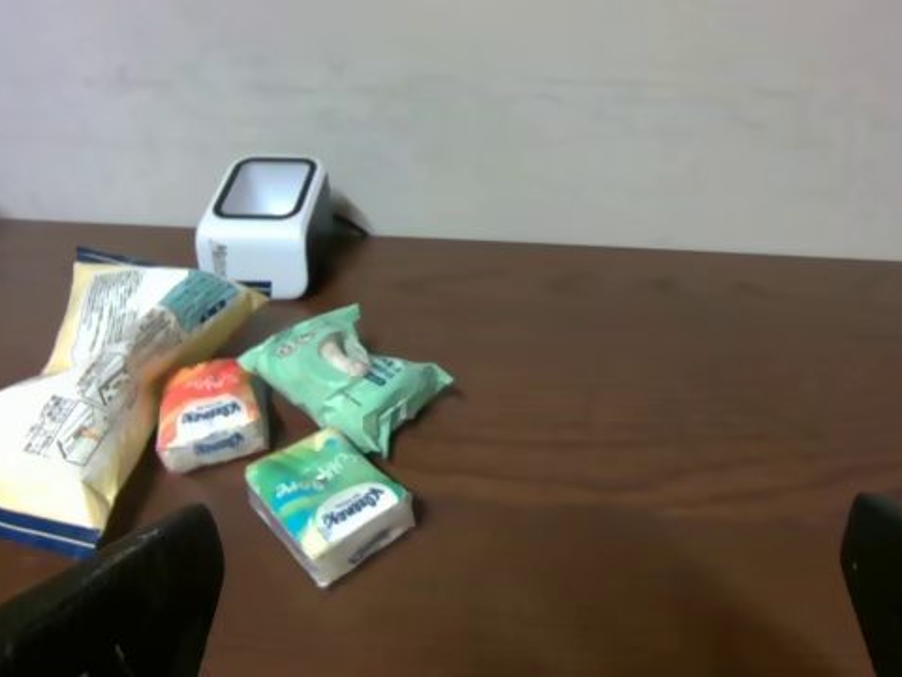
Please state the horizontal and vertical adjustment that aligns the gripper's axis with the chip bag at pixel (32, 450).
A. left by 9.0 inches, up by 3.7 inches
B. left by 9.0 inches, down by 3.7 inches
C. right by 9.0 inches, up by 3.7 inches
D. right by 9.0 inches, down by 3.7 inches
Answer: B
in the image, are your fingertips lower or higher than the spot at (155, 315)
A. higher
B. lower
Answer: B
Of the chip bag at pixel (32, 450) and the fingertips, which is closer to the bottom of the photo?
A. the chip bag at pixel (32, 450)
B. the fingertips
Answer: B
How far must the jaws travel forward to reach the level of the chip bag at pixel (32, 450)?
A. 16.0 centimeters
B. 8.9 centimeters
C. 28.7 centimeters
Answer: A
